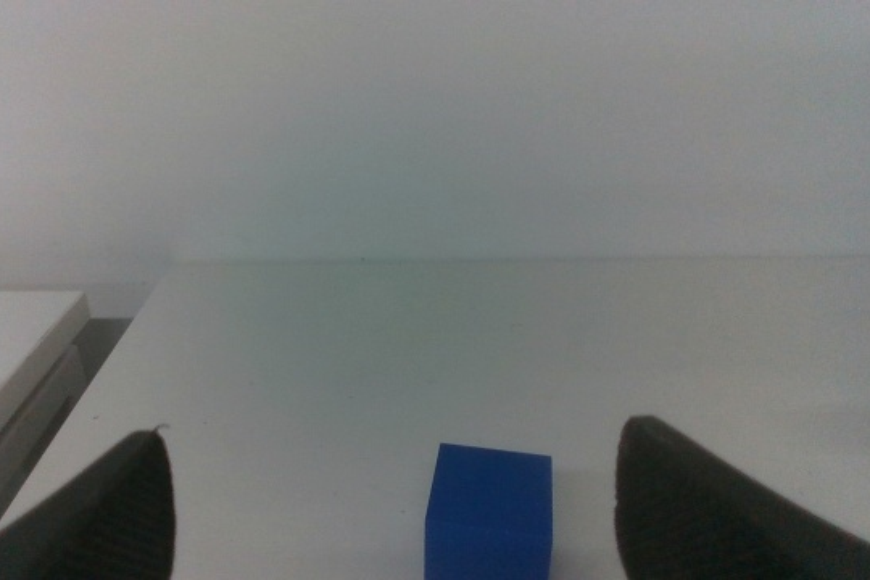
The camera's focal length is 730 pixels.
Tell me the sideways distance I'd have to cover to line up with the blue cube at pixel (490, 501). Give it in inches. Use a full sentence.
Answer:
Measured left/right from the fingertips, the blue cube at pixel (490, 501) sits 1.8 inches right.
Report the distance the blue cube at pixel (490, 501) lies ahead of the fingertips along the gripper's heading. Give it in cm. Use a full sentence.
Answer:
Moving straight along its axis, the tool tip reaches the level of the blue cube at pixel (490, 501) after 14.7 centimetres.
